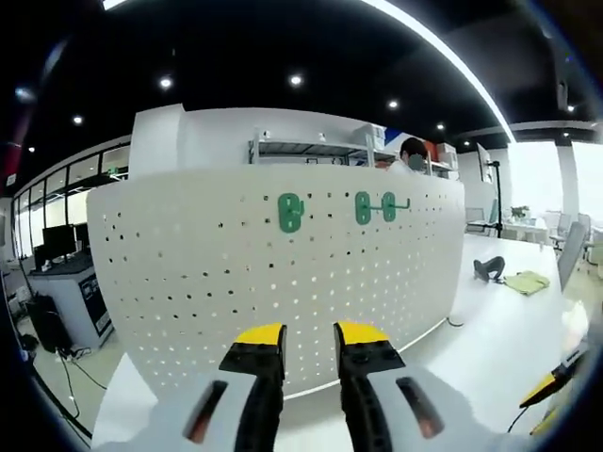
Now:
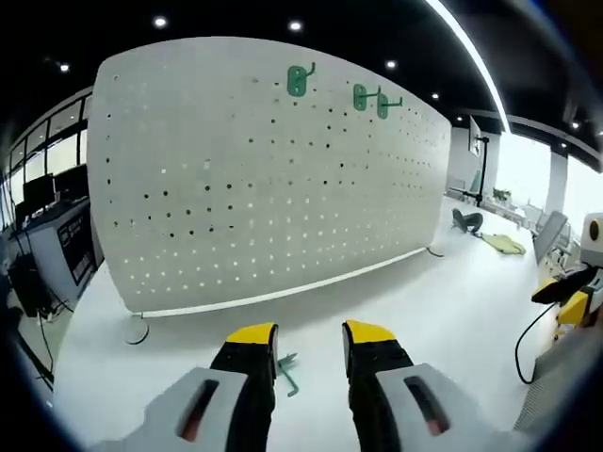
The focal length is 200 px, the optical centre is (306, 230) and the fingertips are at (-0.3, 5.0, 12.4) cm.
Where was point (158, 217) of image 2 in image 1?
[166, 316]
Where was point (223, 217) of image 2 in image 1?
[229, 320]
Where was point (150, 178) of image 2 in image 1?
[153, 284]
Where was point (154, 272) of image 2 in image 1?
[169, 360]
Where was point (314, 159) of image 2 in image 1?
[317, 278]
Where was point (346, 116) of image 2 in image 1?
[349, 235]
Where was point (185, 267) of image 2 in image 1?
[198, 359]
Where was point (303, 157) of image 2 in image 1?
[305, 279]
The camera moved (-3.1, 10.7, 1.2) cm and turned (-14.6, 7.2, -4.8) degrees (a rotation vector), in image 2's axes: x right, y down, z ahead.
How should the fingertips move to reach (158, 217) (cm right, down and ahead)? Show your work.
Match in image 1: (166, 316)
Lens distortion: too large to triangulate
Estimated depth ≈ 18.4 cm
Right of the camera ≈ -17.1 cm
Down from the camera ≈ -1.6 cm
From the fingertips = (right, down, depth) - fingertips = (-17.1, -1.6, 18.4) - (-0.3, 5.0, 12.4) = (-16.8, -6.6, 6.0) cm
Is that point where the fingertips would close? no
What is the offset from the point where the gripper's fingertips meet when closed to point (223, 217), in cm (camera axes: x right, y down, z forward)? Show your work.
Match in image 1: (229, 320)
Lens distortion: too large to triangulate
Estimated depth ≈ 22.4 cm
Right of the camera ≈ -9.9 cm
Down from the camera ≈ -1.6 cm
From the fingertips = (right, down, depth) - fingertips = (-9.9, -1.6, 22.4) - (-0.3, 5.0, 12.4) = (-9.6, -6.6, 10.0) cm
Is that point where the fingertips would close? no
